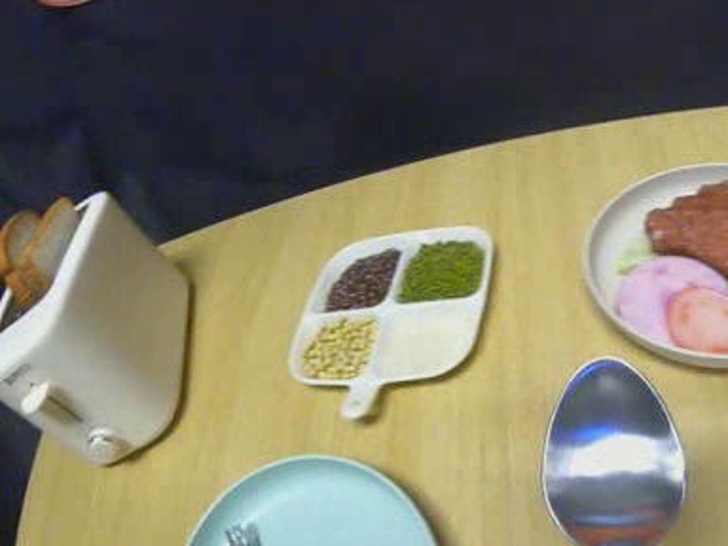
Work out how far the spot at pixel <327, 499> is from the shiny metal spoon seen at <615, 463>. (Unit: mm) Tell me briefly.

Straight line: 309 mm.

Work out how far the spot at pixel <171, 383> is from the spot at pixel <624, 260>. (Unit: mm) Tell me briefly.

Straight line: 418 mm.

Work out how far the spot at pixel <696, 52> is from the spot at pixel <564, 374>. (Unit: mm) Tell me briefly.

Straight line: 461 mm.

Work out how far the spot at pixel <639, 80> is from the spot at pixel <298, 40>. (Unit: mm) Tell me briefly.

Straight line: 397 mm.

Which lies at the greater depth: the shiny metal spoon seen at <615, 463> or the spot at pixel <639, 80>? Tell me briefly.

The spot at pixel <639, 80>, by depth.

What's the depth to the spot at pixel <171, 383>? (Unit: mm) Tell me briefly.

It's about 564 mm away.

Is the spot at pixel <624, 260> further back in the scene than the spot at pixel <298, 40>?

No

